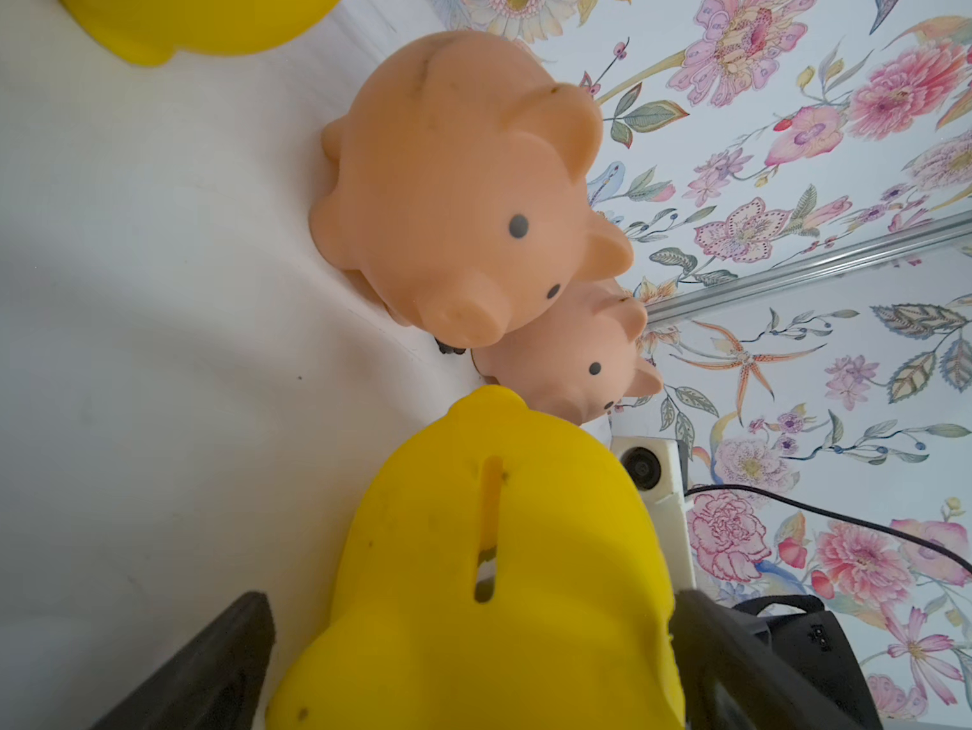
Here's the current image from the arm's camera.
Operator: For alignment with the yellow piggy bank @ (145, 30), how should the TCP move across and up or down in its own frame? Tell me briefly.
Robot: Shift 7.8 cm left and 11.0 cm up.
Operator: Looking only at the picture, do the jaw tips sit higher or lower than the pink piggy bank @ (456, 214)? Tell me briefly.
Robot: The jaw tips are lower in the picture.
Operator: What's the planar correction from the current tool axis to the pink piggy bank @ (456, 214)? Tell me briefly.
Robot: Move the gripper 0.6 cm left and 6.9 cm up.
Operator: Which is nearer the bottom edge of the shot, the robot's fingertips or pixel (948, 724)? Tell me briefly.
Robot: Pixel (948, 724) is nearer the bottom of the shot than the robot's fingertips.
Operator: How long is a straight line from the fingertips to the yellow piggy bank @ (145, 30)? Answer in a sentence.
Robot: Measured from the fingertips, the yellow piggy bank @ (145, 30) is 14.8 cm away.
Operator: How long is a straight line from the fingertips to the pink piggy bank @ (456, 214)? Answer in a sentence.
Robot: Measured from the fingertips, the pink piggy bank @ (456, 214) is 10.5 cm away.
